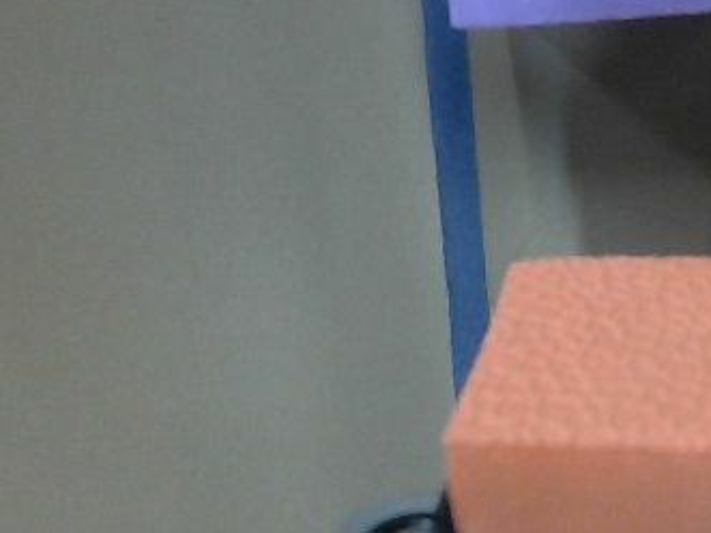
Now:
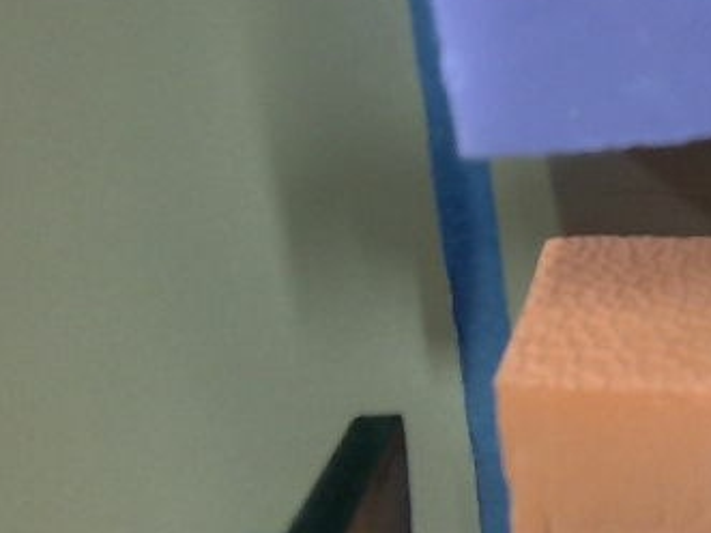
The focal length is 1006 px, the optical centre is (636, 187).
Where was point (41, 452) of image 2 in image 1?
[122, 279]
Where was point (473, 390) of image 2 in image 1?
[453, 240]
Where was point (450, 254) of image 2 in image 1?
[440, 135]
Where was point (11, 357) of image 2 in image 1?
[104, 204]
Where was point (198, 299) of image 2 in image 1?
[250, 163]
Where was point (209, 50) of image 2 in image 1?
out of view
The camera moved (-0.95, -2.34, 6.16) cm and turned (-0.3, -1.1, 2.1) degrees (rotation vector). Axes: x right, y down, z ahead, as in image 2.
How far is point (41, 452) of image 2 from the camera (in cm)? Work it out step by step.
Same point in image 1: (122, 279)
Lens distortion: small
Without the rotation = (122, 279) rotated by (0.3, 1.1, -2.1) degrees = (150, 291)
Disparity in y = 291 - 452 = -161 px
Pixels from centre = 291 - 187 = 104 px
Depth = (focal length · move down - pixels from centre · move ahead) / disparity = (1006 · (-2.34) - 104 · 6.16) / (-161) = (-2354.04 - 640.64) / (-161) = -2994.68 / (-161) = 18.6 cm
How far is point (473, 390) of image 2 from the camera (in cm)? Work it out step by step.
Same point in image 1: (453, 240)
Lens distortion: small
Without the rotation = (453, 240) rotated by (0.3, 1.1, -2.1) degrees = (475, 241)
Disparity in y = 241 - 390 = -149 px
Pixels from centre = 241 - 187 = 54 px
Depth = (focal length · move down - pixels from centre · move ahead) / disparity = (1006 · (-2.34) - 54 · 6.16) / (-149) = (-2354.04 - 332.64) / (-149) = -2686.68 / (-149) = 18.0 cm
